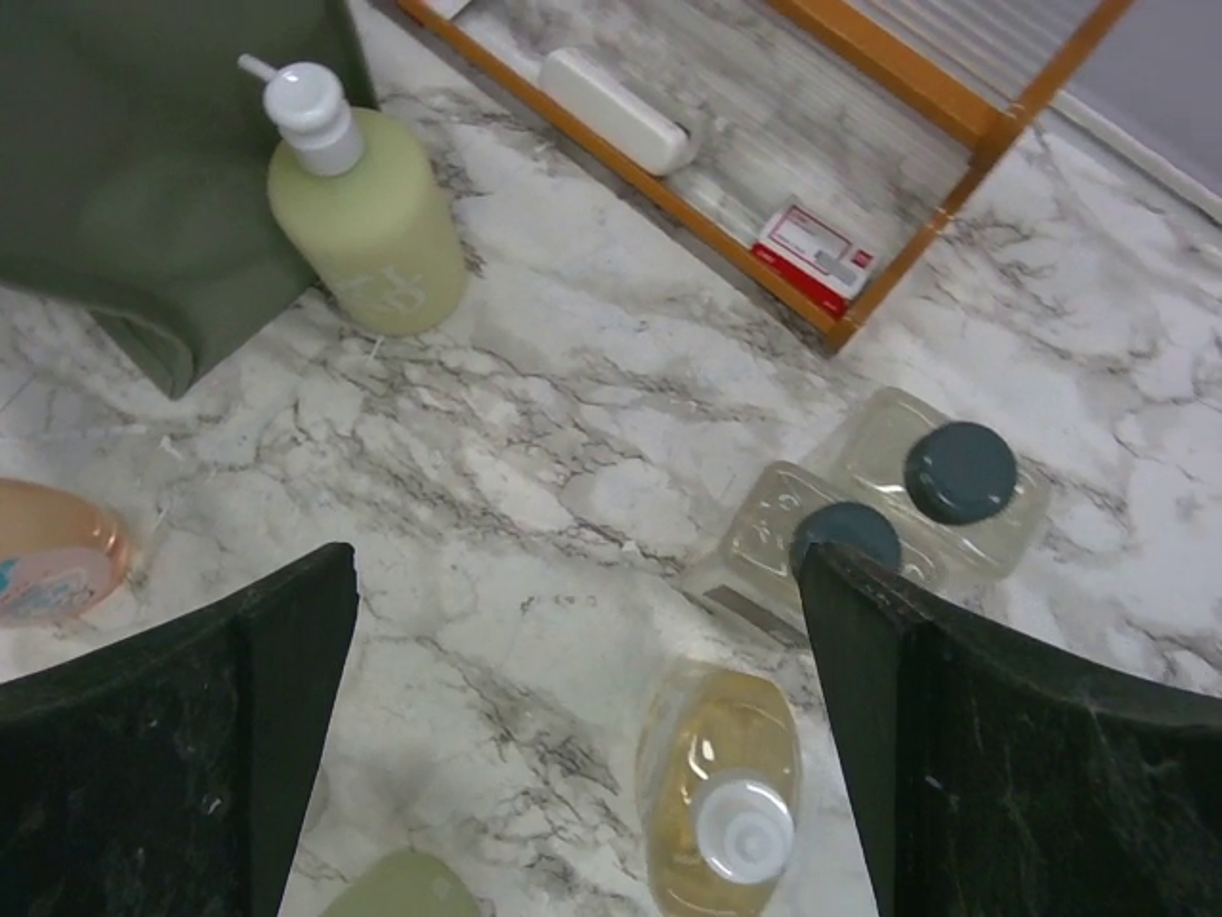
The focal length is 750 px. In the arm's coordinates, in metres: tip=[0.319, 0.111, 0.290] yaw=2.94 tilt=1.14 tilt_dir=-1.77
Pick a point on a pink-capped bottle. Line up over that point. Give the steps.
Pink-capped bottle: pixel (65, 549)
Where the gripper would land: (594, 624)
Error right in the image ~ -0.255 m
Error up in the image ~ 0.035 m
Image right, in the arm's axes = (cos(yaw), sin(yaw)) = (cos(2.94), sin(2.94)) = (-0.980, 0.200)
Image up, in the arm's axes = (-sin(yaw), cos(yaw)) = (-0.200, -0.980)
Move = error right * image right + error up * image up = -0.255 * (-0.980, 0.200) + 0.035 * (-0.200, -0.980) = (0.243, -0.085) m
New position = tip + move = (0.319, 0.111) + (0.243, -0.085) = (0.562, 0.026) m
Length of the move = sqrt(0.243**2 + (-0.085)**2) = 0.257 m
Already lined up (within 0.02 m)? 0.257 >= 0.02, so no
